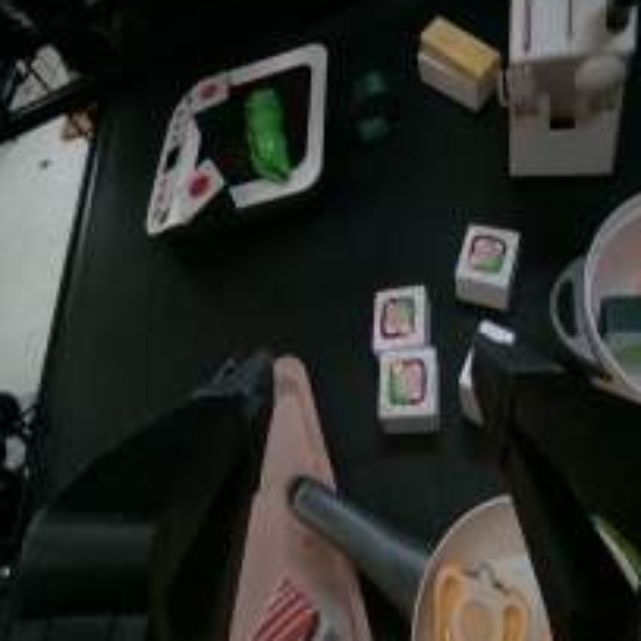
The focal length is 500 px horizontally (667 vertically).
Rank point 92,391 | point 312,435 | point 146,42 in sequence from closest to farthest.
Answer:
point 312,435
point 92,391
point 146,42

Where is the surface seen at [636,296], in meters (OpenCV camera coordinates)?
(0.182, -0.010, 0.271)

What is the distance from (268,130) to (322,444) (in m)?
0.215

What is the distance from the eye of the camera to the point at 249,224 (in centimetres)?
45.8

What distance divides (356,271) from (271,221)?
0.101 metres

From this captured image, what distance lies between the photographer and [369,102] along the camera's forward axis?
439 mm

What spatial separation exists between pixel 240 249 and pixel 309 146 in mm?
93

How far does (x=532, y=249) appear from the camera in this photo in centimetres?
35.0

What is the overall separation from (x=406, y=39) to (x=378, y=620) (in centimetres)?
42.6

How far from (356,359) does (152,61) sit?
18.19 inches

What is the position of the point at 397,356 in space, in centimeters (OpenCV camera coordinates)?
(5.1, 1.8, 32.7)

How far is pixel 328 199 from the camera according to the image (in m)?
0.441

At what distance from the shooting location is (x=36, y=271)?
1669 mm

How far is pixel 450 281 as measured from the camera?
14.21 inches

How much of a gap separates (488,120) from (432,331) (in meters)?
0.171

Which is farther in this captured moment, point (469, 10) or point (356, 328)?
point (469, 10)

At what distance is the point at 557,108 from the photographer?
1.089 feet

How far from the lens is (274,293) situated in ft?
1.348

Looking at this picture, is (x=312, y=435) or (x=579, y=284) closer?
(x=579, y=284)

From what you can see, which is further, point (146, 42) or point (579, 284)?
point (146, 42)

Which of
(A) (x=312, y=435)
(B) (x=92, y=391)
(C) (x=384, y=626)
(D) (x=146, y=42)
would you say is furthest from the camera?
(D) (x=146, y=42)

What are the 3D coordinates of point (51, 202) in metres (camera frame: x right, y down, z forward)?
(-0.974, -0.322, 1.836)

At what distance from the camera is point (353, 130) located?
0.473 metres
